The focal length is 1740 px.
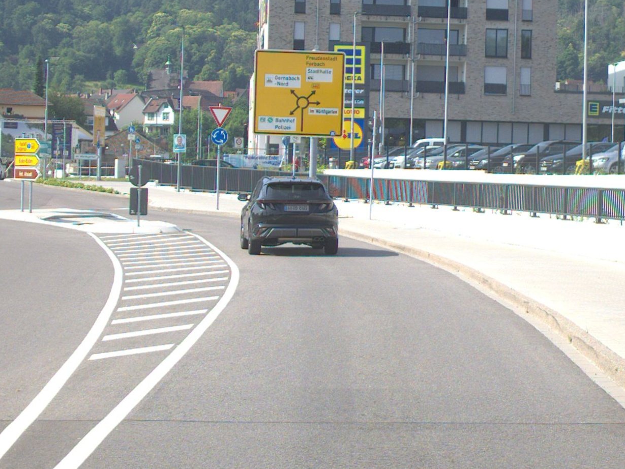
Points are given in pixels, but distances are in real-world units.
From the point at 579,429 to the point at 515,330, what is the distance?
270 inches

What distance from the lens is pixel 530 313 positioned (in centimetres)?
2002

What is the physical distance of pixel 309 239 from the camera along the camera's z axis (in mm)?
35820

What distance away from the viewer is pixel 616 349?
15.0 m

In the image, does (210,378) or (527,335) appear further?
(527,335)

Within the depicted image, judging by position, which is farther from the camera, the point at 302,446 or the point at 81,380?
the point at 81,380

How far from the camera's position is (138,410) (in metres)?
11.5

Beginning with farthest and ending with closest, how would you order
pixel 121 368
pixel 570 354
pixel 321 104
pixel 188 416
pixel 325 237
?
pixel 321 104 → pixel 325 237 → pixel 570 354 → pixel 121 368 → pixel 188 416

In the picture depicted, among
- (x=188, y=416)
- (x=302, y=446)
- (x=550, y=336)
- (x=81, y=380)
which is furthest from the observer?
(x=550, y=336)

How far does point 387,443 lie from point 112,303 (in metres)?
11.2

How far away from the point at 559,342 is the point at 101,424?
6910 mm

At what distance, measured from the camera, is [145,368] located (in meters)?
14.0

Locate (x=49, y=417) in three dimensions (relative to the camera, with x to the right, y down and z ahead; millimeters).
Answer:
(-1680, 1162, 11217)

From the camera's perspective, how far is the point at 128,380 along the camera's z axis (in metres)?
13.1

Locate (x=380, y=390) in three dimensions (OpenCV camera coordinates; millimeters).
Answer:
(499, 1129, 12729)

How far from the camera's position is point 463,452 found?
32.5 feet

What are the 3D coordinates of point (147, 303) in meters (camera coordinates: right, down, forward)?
(-2.00, 0.84, 21.29)

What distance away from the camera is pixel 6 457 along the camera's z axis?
9.58m

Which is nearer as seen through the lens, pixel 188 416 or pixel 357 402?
pixel 188 416

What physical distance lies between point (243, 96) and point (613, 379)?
48.5m

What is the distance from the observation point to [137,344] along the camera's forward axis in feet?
52.6

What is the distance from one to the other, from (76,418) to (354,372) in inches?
134

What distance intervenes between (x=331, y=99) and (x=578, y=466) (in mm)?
50588
